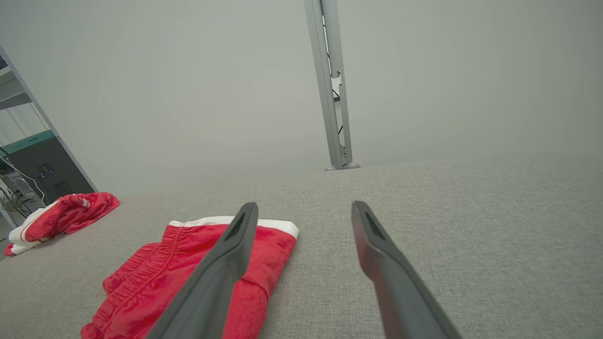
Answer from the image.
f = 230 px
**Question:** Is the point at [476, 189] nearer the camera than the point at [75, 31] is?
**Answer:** Yep

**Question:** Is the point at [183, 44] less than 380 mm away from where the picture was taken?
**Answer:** Nope

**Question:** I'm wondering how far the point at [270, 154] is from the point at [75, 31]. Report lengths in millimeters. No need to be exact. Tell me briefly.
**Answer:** Close to 667 mm.

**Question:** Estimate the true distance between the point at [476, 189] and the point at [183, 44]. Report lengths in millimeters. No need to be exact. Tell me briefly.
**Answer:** Straight line: 742 mm.

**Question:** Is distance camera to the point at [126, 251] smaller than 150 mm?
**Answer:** Nope

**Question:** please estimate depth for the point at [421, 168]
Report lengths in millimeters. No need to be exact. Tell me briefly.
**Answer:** Looks like 374 mm.

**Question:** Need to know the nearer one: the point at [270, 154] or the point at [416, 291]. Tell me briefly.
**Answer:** Pretty sure it's the point at [416, 291].

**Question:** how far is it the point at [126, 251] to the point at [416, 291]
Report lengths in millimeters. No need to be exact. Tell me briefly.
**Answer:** Best guess: 377 mm.

